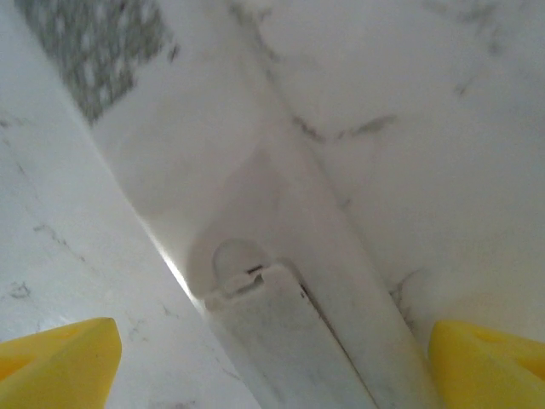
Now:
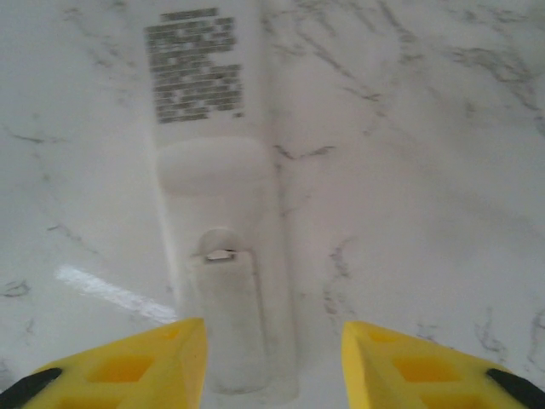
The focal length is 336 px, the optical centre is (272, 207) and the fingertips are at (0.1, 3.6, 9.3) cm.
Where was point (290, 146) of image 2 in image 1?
[321, 118]
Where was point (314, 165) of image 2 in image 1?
[365, 148]
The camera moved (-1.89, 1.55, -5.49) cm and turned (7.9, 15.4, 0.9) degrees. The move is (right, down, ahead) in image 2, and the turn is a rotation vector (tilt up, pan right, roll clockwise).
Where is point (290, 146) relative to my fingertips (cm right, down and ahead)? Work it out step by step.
Match in image 1: (321, 118)
Lens distortion: small
Without the rotation = (321, 118) rotated by (-7.9, -15.4, -0.9) degrees = (229, 166)
Parallax in x = 229 - 290 = -61 px
Pixels from centre = 229 - 272 = -43 px
Depth = (focal length * move right - pixels from centre * move ahead) / parallax = (336 * (-1.89) - (-43) * (-5.49)) / (-61) = (-635.04 - 236.07) / (-61) = -871.11 / (-61) = 14.3 cm
Right of the camera = (x - centre x) * depth / focal length = (290 - 272) * 14.3 / 336 = 0.8 cm
Down from the camera = (y - centre y) * depth / focal length = (146 - 207) * 14.3 / 336 = -2.6 cm
Offset = (right, down, depth) - fingertips = (0.8, -2.6, 14.3) - (0.1, 3.6, 9.3) = (0.7, -6.2, 5.0) cm
Between the fingers? no
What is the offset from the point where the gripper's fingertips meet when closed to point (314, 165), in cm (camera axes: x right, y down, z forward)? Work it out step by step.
Match in image 1: (365, 148)
Lens distortion: small
Without the rotation = (365, 148) rotated by (-7.9, -15.4, -0.9) degrees = (271, 196)
Parallax in x = 271 - 314 = -43 px
Pixels from centre = 271 - 272 = -1 px
Depth = (focal length * move right - pixels from centre * move ahead) / parallax = (336 * (-1.89) - (-1) * (-5.49)) / (-43) = (-635.04 - 5.49) / (-43) = -640.53 / (-43) = 14.9 cm
Right of the camera = (x - centre x) * depth / focal length = (314 - 272) * 14.9 / 336 = 1.9 cm
Down from the camera = (y - centre y) * depth / focal length = (165 - 207) * 14.9 / 336 = -1.9 cm
Offset = (right, down, depth) - fingertips = (1.9, -1.9, 14.9) - (0.1, 3.6, 9.3) = (1.8, -5.5, 5.6) cm
Between the fingers? no
